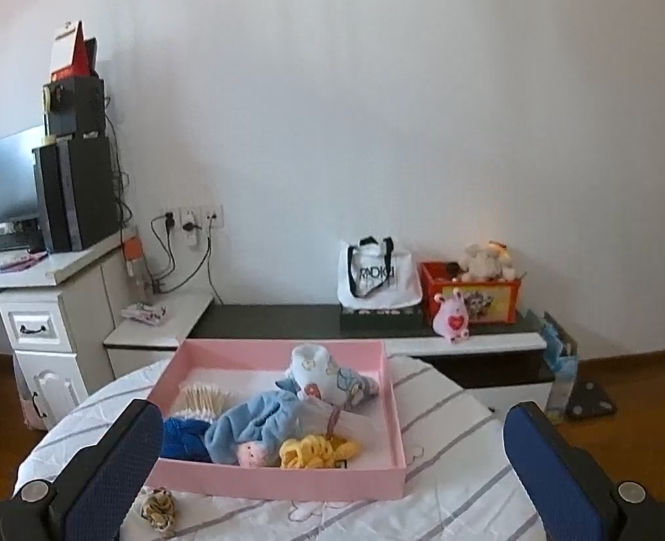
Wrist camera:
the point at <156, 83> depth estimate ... 132 cm.
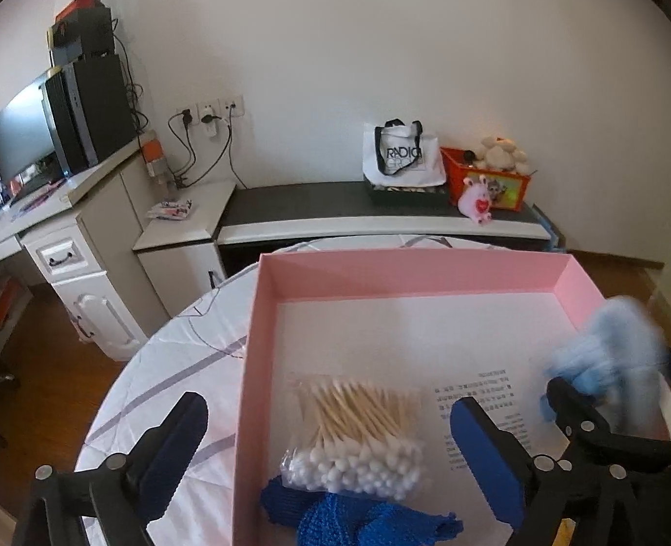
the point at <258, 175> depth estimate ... 123 cm.
